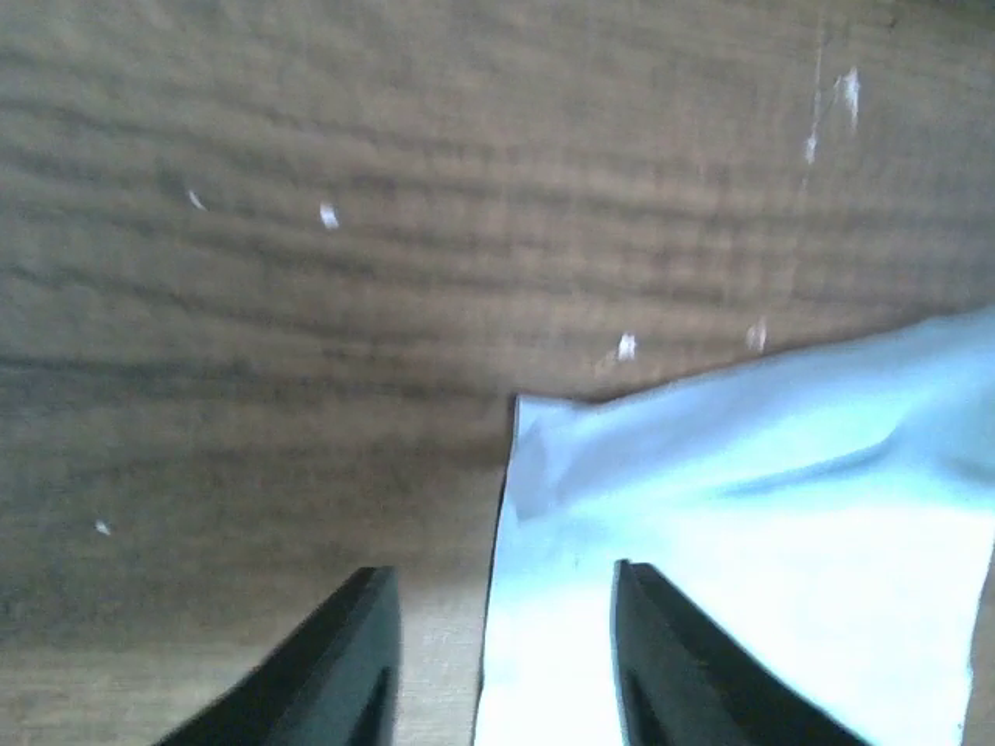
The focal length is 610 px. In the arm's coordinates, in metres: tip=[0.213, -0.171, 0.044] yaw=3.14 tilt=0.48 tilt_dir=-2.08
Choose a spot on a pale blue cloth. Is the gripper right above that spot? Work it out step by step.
Pale blue cloth: at (810, 490)
Spot straight below the gripper: (467, 539)
Error right in the image ≈ 0.085 m
Error up in the image ≈ 0.005 m
Image right, in the arm's axes = (cos(yaw), sin(yaw)) = (cos(3.14), sin(3.14)) = (-1.000, 0.002)
Image up, in the arm's axes = (-sin(yaw), cos(yaw)) = (-0.002, -1.000)
Move = error right × image right + error up × image up = 0.085 × (-1.000, 0.002) + 0.005 × (-0.002, -1.000) = (-0.085, -0.005) m
Target = tip + move = (0.213, -0.171) + (-0.085, -0.005) = (0.128, -0.176) m
Distance to move = √((-0.085)² + (-0.005)²) = 0.085 m
Lined up (within 0.02 m)? 0.085 ≥ 0.02, so no
